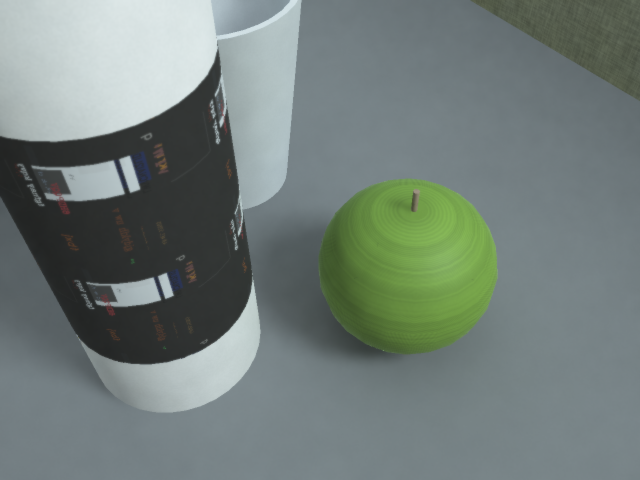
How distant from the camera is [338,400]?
0.918 ft

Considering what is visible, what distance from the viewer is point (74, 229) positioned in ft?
0.619

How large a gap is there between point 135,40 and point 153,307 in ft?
0.322

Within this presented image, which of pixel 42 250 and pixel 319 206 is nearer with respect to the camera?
pixel 42 250

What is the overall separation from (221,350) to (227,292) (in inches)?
1.22

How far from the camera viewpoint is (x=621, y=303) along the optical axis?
0.310 m

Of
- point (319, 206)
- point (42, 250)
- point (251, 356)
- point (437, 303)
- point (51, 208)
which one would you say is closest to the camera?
point (51, 208)

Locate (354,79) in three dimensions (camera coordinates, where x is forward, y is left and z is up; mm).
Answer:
(429, -23, 105)

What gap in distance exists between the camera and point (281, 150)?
339 mm

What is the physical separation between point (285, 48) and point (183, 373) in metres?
0.145

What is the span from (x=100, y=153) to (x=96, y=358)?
0.116 metres

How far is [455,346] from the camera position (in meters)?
0.296

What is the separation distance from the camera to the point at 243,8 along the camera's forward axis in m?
0.333

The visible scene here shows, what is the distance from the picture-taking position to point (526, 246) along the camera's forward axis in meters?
0.334

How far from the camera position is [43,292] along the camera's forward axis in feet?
1.048

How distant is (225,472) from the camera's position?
0.854ft

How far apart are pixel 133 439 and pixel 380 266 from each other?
0.125 m

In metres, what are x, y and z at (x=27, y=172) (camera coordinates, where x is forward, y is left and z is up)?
(0.173, 0.077, 0.018)

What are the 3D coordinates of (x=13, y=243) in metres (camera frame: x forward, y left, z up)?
(0.340, 0.159, -0.002)

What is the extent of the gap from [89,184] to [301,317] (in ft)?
0.497

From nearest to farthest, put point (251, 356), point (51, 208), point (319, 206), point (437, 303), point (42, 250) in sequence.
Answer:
1. point (51, 208)
2. point (42, 250)
3. point (437, 303)
4. point (251, 356)
5. point (319, 206)

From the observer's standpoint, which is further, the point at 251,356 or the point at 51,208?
the point at 251,356
